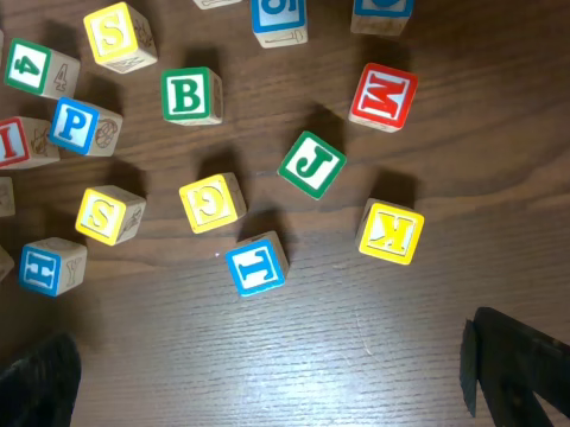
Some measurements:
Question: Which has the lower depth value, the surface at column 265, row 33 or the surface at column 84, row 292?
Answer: surface at column 265, row 33

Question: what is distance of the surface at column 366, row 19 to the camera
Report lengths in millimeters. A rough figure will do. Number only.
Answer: 217

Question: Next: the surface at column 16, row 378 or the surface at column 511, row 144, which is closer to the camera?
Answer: surface at column 16, row 378

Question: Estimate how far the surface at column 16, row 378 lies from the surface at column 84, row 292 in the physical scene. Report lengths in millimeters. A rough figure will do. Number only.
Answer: 238

